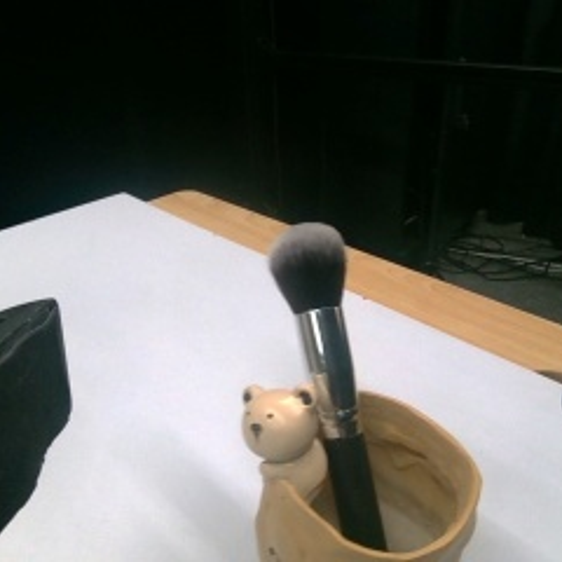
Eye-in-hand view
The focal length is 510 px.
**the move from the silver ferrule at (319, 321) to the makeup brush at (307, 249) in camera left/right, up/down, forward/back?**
0.004 m to the left; 0.028 m up; 0.002 m forward

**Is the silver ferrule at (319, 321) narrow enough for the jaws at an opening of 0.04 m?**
Yep

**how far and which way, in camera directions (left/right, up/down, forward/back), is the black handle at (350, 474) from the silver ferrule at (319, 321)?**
0.011 m to the right; 0.056 m down; 0.009 m back

